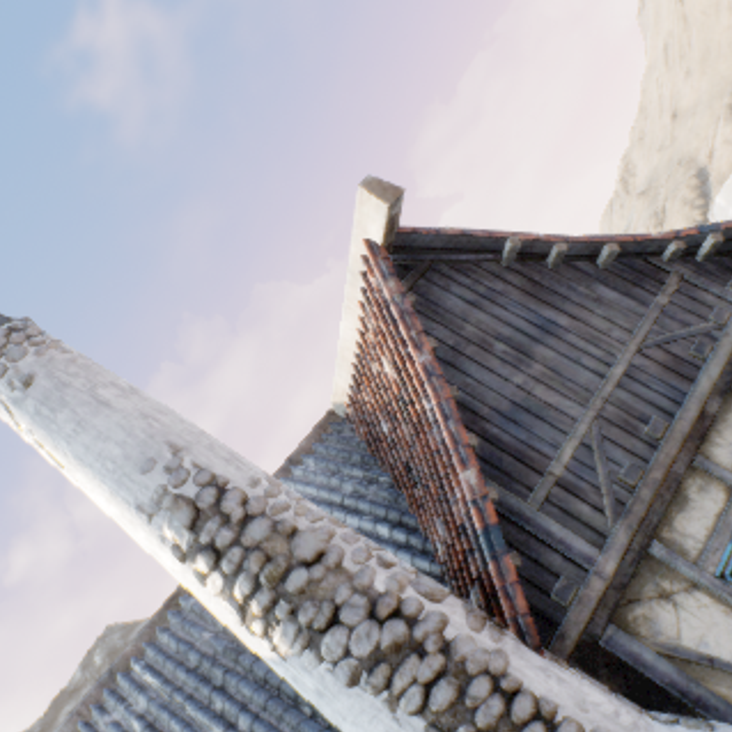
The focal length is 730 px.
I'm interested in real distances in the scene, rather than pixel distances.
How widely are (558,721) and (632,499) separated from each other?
1836 mm

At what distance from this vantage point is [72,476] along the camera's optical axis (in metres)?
5.14

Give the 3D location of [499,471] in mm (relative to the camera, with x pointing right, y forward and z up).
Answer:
(940, 5556, -778)

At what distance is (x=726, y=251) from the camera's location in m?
6.97

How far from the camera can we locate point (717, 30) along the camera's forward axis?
59.0 m

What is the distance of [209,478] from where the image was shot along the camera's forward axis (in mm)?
4850

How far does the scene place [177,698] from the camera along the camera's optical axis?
642 cm

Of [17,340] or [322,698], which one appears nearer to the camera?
[322,698]

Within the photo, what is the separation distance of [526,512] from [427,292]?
207 cm

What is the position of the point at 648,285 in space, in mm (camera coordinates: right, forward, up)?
(2391, 6714, 693)

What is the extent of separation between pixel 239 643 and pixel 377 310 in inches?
130

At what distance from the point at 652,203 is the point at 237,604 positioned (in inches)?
2522

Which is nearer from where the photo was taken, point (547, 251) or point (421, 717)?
point (421, 717)

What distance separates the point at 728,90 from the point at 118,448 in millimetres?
58064

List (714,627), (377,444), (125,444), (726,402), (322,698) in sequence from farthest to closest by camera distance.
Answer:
(377,444)
(726,402)
(714,627)
(125,444)
(322,698)

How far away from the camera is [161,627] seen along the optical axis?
7.26 metres

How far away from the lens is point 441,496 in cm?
581

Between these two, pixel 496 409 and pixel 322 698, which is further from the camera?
pixel 496 409

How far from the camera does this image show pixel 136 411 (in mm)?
5102

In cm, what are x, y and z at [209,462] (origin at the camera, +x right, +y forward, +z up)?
(-109, 493, -66)

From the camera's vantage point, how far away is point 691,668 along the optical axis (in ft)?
16.8

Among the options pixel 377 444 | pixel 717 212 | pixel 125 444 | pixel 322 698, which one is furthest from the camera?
pixel 717 212

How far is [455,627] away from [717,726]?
1546mm
